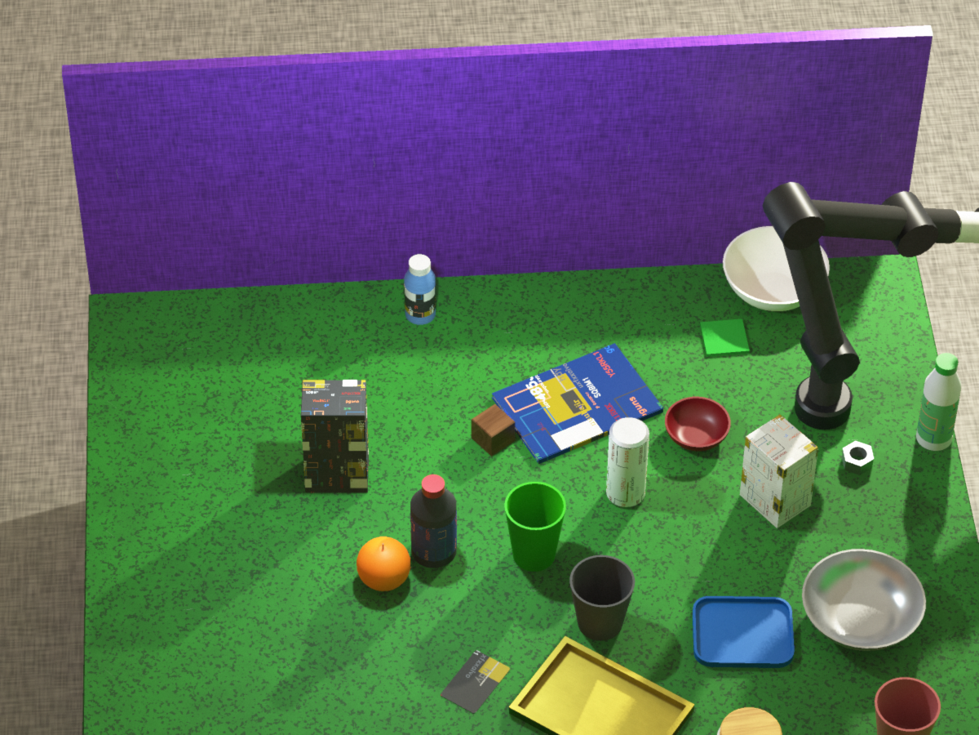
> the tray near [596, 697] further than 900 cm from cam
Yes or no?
no
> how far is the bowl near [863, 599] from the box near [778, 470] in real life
20 cm
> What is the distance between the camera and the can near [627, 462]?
424 cm
